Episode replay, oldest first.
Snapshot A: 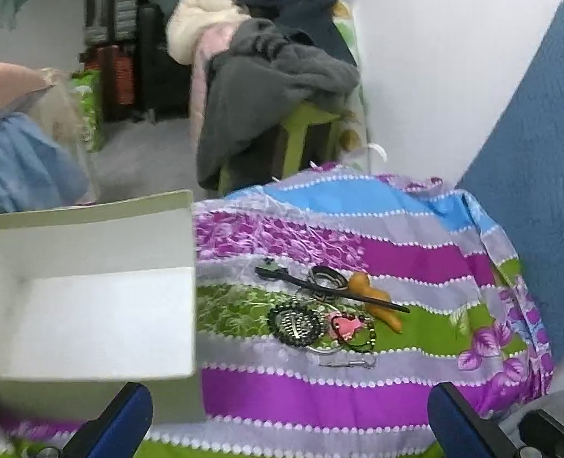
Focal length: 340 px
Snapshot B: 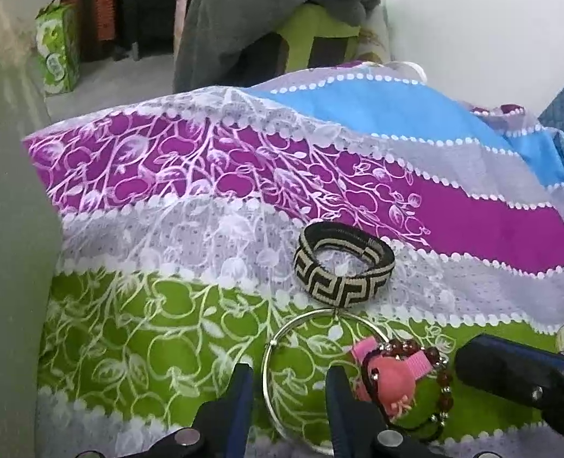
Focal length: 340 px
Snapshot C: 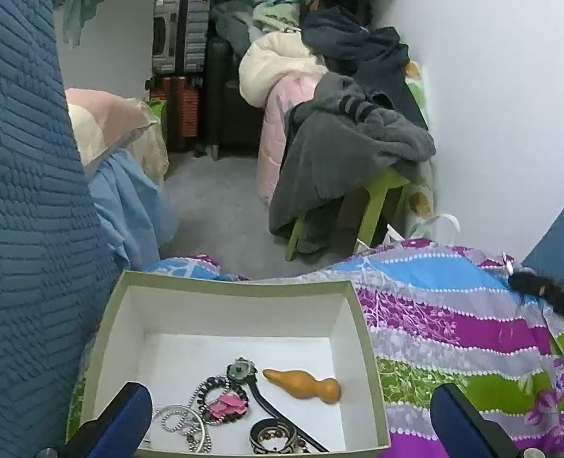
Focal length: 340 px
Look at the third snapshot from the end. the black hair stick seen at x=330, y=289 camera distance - 360 mm
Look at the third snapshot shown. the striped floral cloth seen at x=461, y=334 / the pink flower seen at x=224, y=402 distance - 367 mm
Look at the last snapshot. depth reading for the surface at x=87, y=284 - 327 mm
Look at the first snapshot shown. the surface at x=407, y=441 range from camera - 258 mm
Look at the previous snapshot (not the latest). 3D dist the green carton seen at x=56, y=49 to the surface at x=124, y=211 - 1254 mm
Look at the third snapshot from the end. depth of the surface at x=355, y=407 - 277 mm
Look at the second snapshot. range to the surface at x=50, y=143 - 162 mm
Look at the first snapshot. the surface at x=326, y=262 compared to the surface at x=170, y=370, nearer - the surface at x=170, y=370
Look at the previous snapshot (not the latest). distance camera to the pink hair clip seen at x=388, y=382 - 121 mm
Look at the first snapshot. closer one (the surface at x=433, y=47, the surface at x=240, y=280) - the surface at x=240, y=280
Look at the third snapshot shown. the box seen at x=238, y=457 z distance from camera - 194 mm
